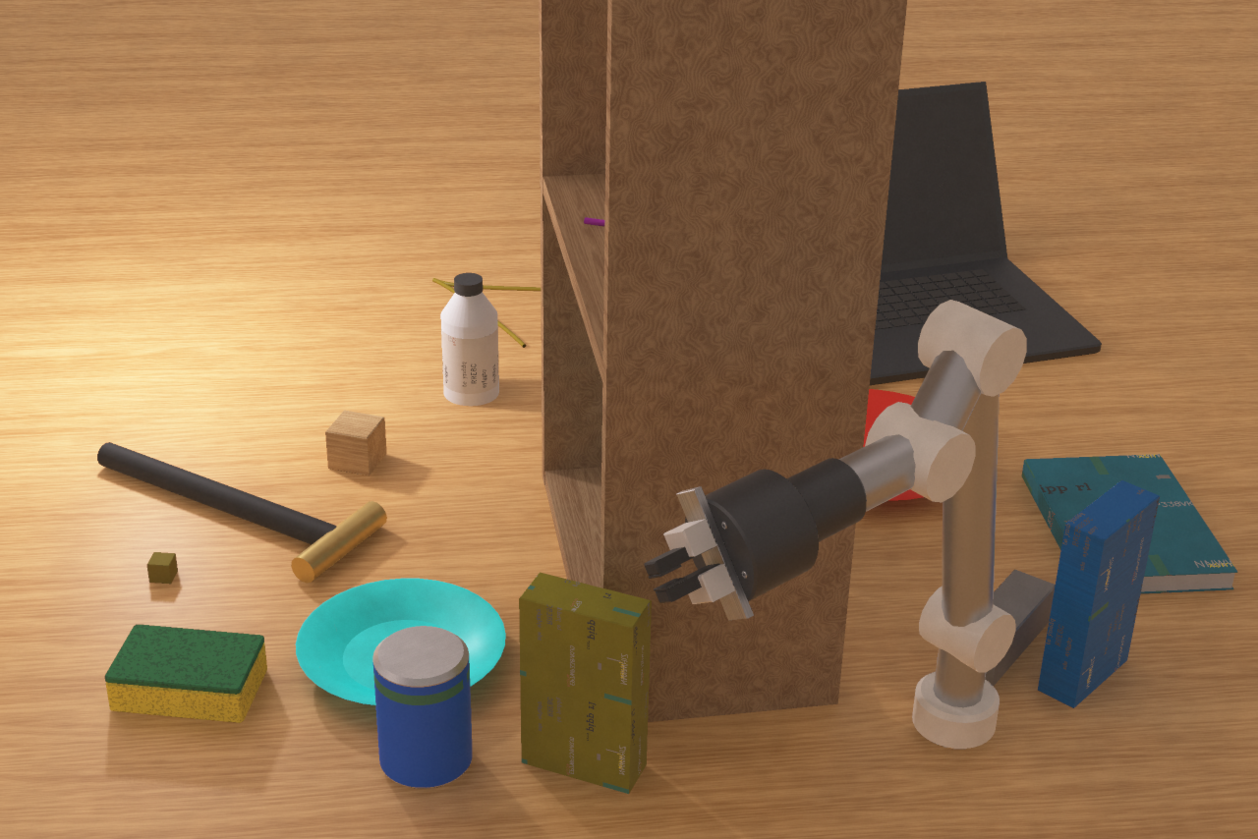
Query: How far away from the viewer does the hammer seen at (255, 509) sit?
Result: Approximately 1.73 metres.
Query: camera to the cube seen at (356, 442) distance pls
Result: Approximately 1.81 metres.
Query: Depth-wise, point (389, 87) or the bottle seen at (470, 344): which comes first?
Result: The bottle seen at (470, 344).
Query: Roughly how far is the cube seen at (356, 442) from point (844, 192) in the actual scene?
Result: Approximately 0.69 metres.
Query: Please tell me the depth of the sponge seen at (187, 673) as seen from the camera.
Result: Approximately 1.50 metres.
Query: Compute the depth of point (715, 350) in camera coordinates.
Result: Approximately 1.34 metres.
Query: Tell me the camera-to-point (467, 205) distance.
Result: Approximately 2.40 metres.
